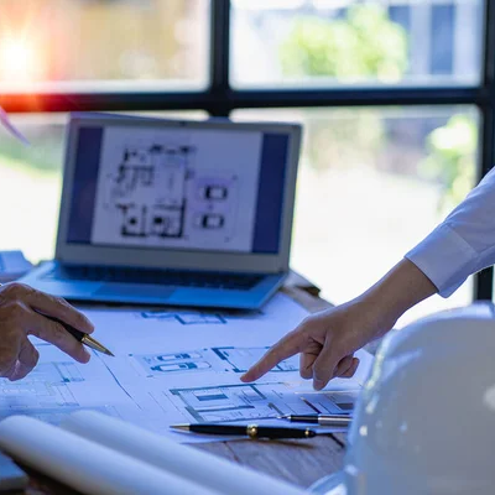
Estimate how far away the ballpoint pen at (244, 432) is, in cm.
156.4
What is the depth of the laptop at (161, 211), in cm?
218.2
